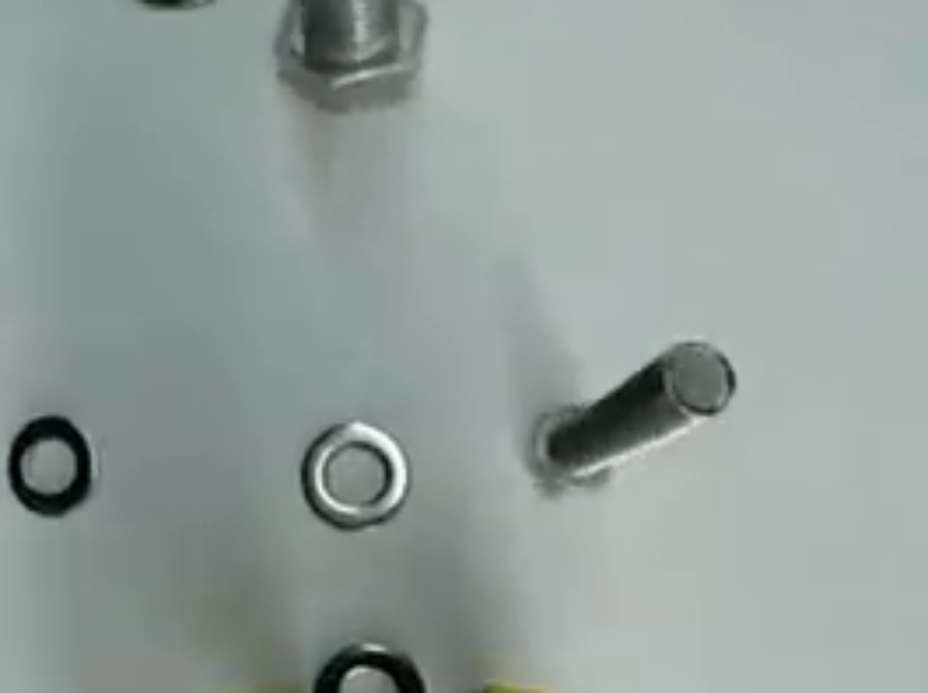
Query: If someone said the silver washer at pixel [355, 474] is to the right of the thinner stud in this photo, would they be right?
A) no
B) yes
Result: A) no
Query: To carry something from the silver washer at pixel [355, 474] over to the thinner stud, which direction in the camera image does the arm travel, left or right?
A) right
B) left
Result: A) right
